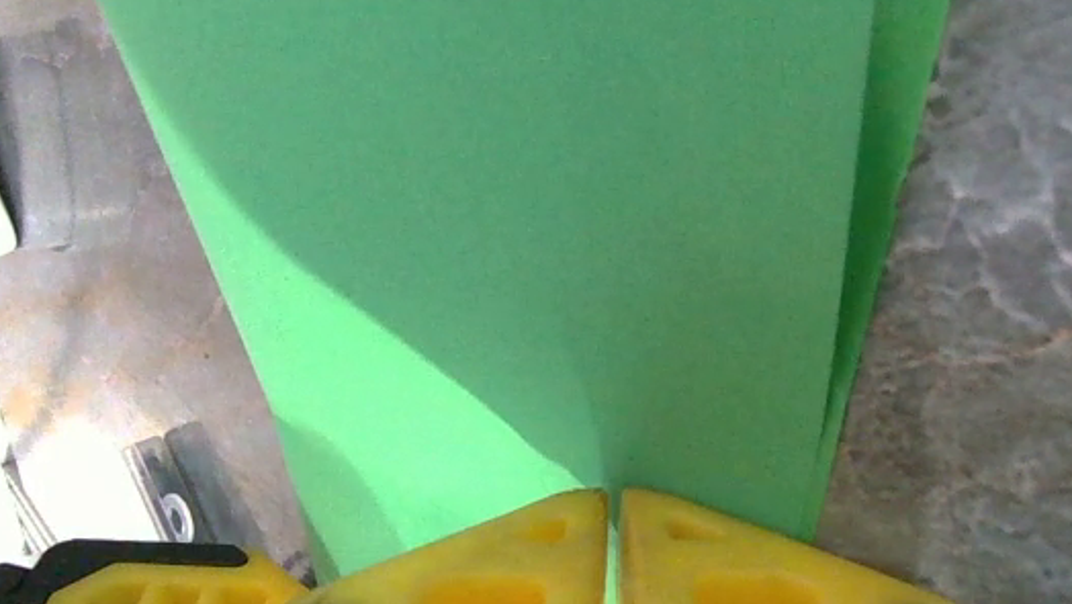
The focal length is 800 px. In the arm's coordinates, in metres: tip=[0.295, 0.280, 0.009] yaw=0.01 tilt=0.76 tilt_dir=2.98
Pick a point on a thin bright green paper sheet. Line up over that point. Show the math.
Thin bright green paper sheet: pixel (532, 82)
Spot straight below the gripper: (626, 523)
Gap right in the image ≈ -0.006 m
Gap up in the image ≈ 0.051 m
Image right, in the arm's axes = (cos(yaw), sin(yaw)) = (cos(0.01), sin(0.01)) = (1.000, 0.010)
Image up, in the arm's axes = (-sin(yaw), cos(yaw)) = (-0.010, 1.000)
Move = gap right · image right + gap up · image up = -0.006 · (1.000, 0.010) + 0.051 · (-0.010, 1.000) = (-0.007, 0.051) m
Target = tip + move = (0.295, 0.280) + (-0.007, 0.051) = (0.288, 0.331) m
Length of the move = √((-0.007)² + 0.051²) = 0.051 m
Lined up already (within 0.02 m)? 0.051 ≥ 0.02, so no
